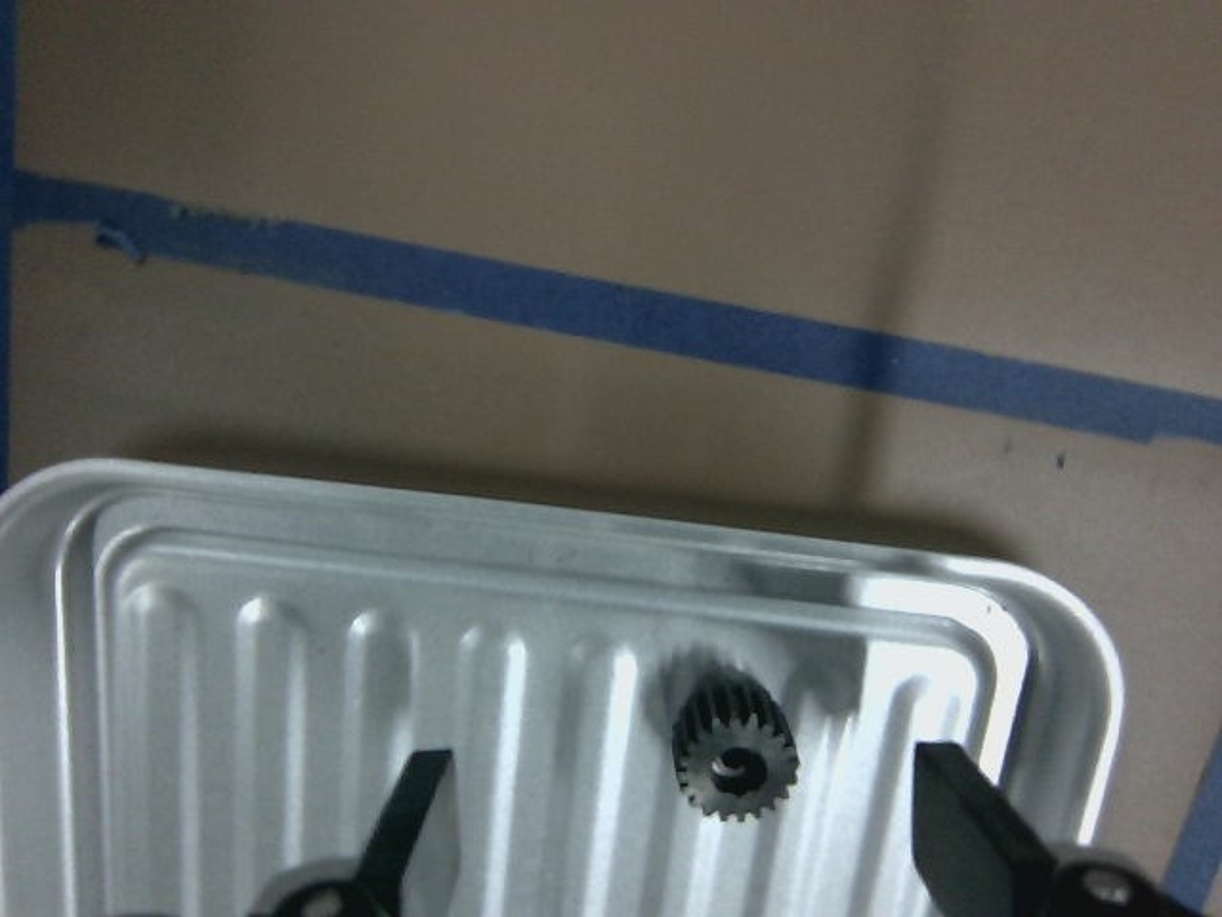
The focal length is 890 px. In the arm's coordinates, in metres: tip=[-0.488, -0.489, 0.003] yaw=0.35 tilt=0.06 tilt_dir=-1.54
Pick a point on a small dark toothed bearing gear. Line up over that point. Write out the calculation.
Small dark toothed bearing gear: at (732, 740)
Spot straight below the gripper: (680, 778)
Offset right in the image ≈ 0.010 m
Offset up in the image ≈ 0.009 m
Image right, in the arm's axes = (cos(yaw), sin(yaw)) = (cos(0.35), sin(0.35)) = (0.939, 0.343)
Image up, in the arm's axes = (-sin(yaw), cos(yaw)) = (-0.343, 0.939)
Move = offset right × image right + offset up × image up = 0.010 × (0.939, 0.343) + 0.009 × (-0.343, 0.939) = (0.006, 0.012) m
New position = tip + move = (-0.488, -0.489) + (0.006, 0.012) = (-0.482, -0.477) m
Length of the move = √(0.006² + 0.012²) = 0.013 m
Already lined up (within 0.02 m)? 0.013 < 0.02, so yes
